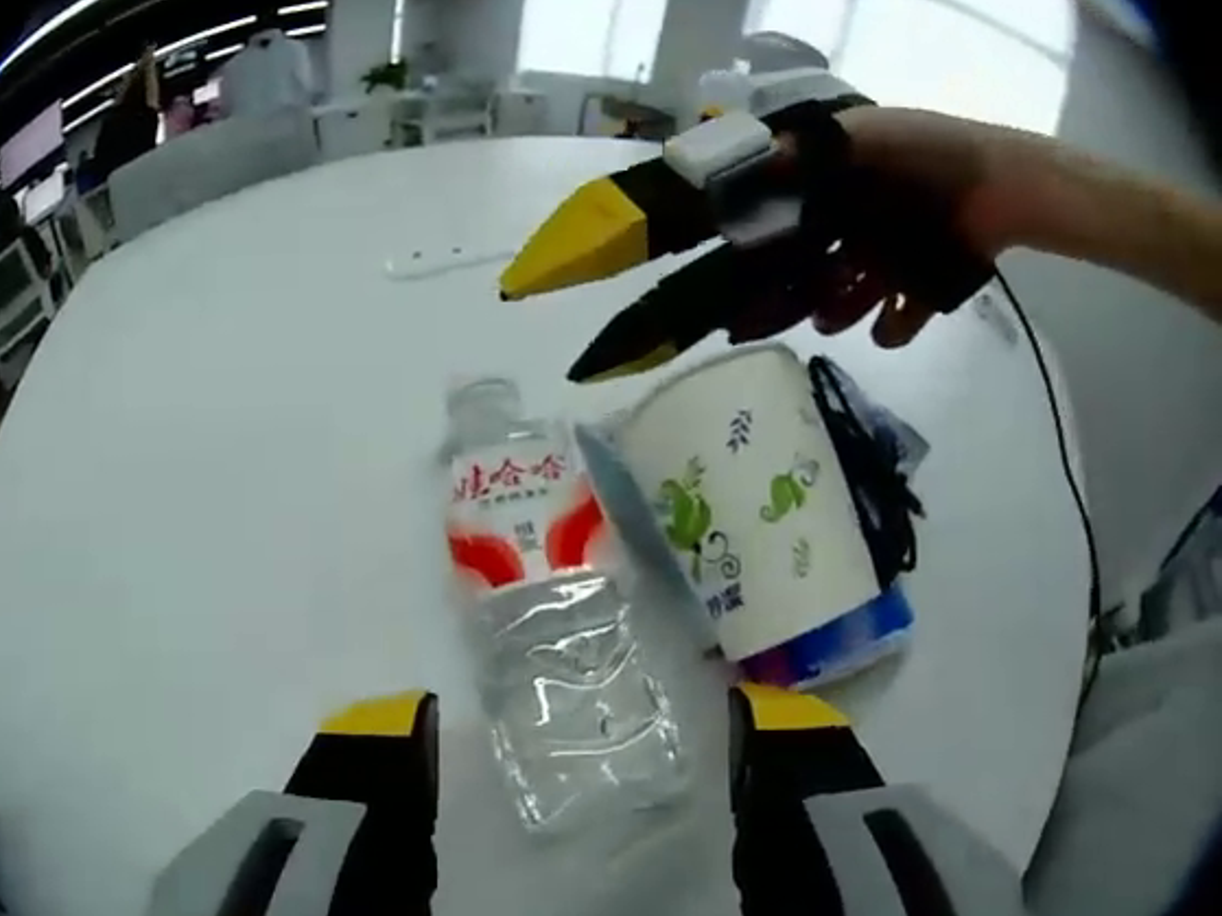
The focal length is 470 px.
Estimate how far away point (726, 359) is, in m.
0.124
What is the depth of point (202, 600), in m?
0.148
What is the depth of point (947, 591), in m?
0.193
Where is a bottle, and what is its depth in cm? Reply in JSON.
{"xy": [582, 726], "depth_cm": 10.4}
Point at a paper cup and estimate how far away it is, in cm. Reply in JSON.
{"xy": [729, 453], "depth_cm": 11.9}
